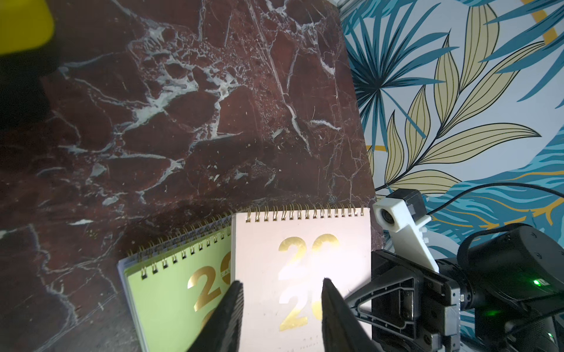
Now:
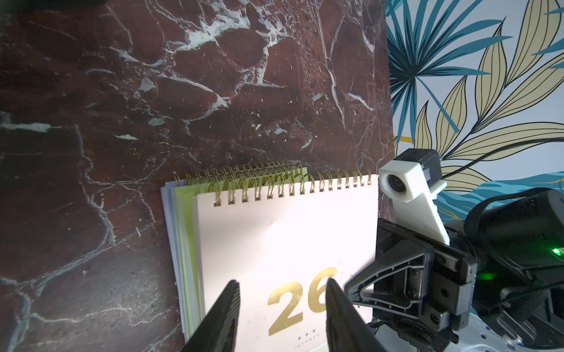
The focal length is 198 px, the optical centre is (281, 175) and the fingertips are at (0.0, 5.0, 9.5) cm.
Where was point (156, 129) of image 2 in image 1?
[111, 207]
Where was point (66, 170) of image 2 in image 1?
[24, 267]
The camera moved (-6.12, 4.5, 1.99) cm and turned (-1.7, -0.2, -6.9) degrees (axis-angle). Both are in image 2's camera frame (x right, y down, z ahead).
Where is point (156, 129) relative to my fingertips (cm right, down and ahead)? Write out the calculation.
Same point in image 1: (111, 207)
Lens distortion: small, but non-square pixels can throw off triangulation
Depth ~ 18.8 cm
Right of the camera ~ -11.9 cm
Down from the camera ~ -4.1 cm
From the fingertips = (right, down, depth) - fingertips = (-11.9, -4.1, 18.8) - (0.0, 5.0, 9.5) = (-11.9, -9.1, 9.3) cm
Between the fingers? no
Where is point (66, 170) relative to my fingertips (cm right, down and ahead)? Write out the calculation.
Same point in image 1: (24, 267)
Lens distortion: small, but non-square pixels can throw off triangulation
Depth ~ 14.9 cm
Right of the camera = (x - centre x) * depth / focal length = (66 - 281) * 14.9 / 198 = -16.2 cm
Down from the camera = (y - centre y) * depth / focal length = (170 - 175) * 14.9 / 198 = -0.4 cm
From the fingertips = (right, down, depth) - fingertips = (-16.2, -0.4, 14.9) - (0.0, 5.0, 9.5) = (-16.2, -5.4, 5.4) cm
Between the fingers? no
